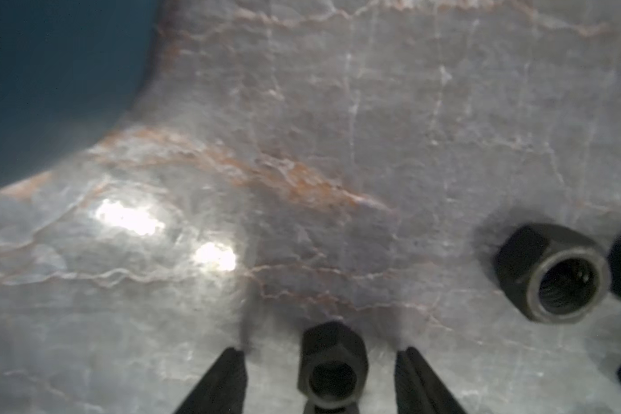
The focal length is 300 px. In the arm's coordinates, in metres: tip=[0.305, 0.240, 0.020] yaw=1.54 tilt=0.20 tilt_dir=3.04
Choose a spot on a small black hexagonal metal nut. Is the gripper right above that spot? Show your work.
Small black hexagonal metal nut: at (334, 359)
Going straight down, the gripper lands at: (317, 369)
Gap right in the picture ≈ 0.005 m
Gap up in the picture ≈ 0.009 m
Picture right, in the arm's axes = (cos(yaw), sin(yaw)) = (cos(1.54), sin(1.54)) = (0.031, 1.000)
Picture up, in the arm's axes = (-sin(yaw), cos(yaw)) = (-1.000, 0.031)
Move = gap right × picture right + gap up × picture up = 0.005 × (0.031, 1.000) + 0.009 × (-1.000, 0.031) = (-0.009, 0.005) m
New position = tip + move = (0.305, 0.240) + (-0.009, 0.005) = (0.296, 0.245) m
Distance to move = √((-0.009)² + 0.005²) = 0.010 m
Lined up (within 0.02 m)? 0.010 < 0.02, so yes
